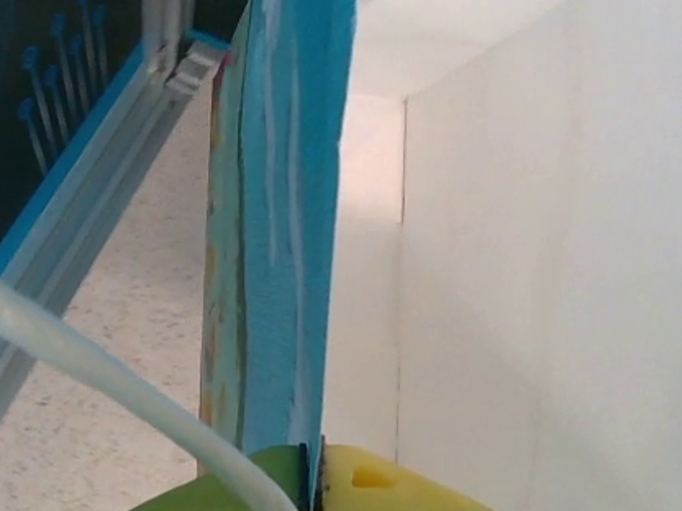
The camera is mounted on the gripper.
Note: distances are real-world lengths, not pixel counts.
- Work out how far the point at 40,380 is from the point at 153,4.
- 36.6 cm.
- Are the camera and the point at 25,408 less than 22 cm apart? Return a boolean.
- False
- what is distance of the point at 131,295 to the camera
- 51.9 cm.
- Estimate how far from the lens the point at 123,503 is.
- 45.5 cm.
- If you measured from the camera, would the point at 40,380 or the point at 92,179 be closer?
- The point at 40,380.
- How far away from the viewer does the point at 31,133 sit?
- 49.2 cm.
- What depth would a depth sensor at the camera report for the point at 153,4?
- 60.3 cm.
